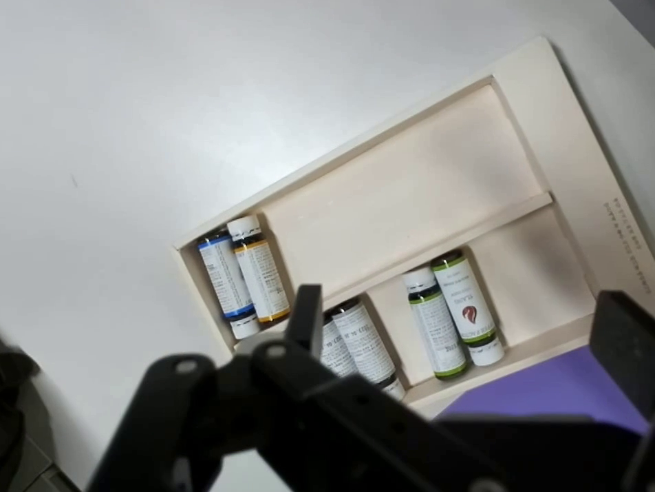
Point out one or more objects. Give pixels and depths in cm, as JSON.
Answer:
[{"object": "tray", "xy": [563, 136], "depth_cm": 29.3}]

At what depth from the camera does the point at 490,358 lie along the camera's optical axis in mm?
331

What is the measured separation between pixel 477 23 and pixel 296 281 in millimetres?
215

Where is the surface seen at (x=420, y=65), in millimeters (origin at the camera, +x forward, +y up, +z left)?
(332, 119, -62)

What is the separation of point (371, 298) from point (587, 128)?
0.590 ft

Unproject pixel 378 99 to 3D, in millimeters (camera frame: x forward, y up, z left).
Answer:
(342, 99, -35)

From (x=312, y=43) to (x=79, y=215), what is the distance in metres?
0.226

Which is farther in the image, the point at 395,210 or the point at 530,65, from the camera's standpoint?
the point at 395,210

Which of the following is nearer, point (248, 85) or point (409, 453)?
point (409, 453)

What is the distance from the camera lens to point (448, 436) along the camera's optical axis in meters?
0.079

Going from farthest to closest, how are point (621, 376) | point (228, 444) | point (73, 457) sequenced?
point (73, 457), point (621, 376), point (228, 444)

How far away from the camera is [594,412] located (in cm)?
33.9

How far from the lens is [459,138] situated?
13.03 inches

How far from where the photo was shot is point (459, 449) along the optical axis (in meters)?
0.075

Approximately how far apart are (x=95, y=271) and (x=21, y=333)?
0.093 meters

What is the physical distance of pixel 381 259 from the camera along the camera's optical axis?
14.04 inches

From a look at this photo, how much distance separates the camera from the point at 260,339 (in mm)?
364

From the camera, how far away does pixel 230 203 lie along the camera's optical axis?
1.244 feet
